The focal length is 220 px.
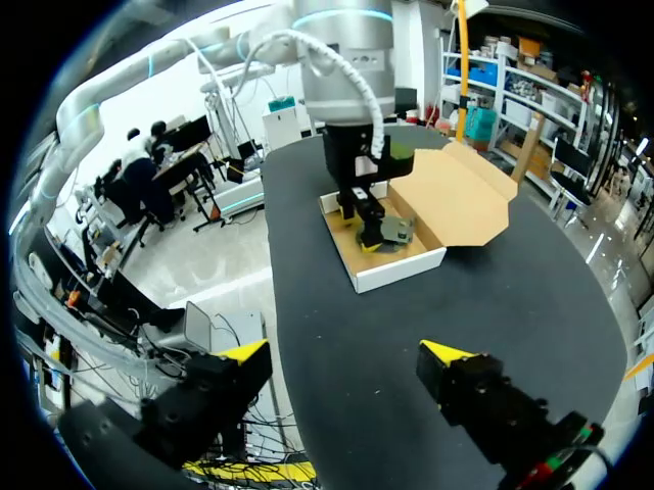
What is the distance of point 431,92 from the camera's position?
2.44m

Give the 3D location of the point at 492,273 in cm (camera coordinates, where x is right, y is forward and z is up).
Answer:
(25.3, 29.8, -1.9)

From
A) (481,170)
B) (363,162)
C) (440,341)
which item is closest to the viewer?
(363,162)

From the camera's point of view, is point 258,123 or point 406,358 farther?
point 258,123

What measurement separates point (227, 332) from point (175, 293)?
2.517 feet

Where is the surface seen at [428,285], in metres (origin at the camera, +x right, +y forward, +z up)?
(0.129, 0.299, -0.035)

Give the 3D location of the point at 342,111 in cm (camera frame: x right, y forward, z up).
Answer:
(0.1, 15.7, 13.4)

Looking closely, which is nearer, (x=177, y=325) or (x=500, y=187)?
(x=500, y=187)

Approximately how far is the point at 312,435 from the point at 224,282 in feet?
4.39

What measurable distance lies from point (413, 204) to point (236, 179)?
1643mm

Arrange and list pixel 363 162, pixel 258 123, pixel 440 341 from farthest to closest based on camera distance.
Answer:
pixel 258 123, pixel 440 341, pixel 363 162

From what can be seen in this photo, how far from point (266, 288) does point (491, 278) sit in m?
1.17

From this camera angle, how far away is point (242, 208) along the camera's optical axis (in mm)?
1653

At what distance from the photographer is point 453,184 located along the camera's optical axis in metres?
0.32

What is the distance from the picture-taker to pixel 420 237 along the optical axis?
1.126ft

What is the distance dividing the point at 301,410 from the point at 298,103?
3.25 meters

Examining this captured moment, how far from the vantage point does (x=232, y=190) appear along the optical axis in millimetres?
1499

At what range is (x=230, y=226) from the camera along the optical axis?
1.68 metres

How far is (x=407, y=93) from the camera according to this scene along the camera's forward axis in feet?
3.67

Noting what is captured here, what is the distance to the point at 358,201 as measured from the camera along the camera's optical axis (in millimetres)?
244

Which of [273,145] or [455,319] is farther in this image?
[273,145]

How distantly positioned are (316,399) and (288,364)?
0.06m

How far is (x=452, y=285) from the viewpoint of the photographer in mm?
294
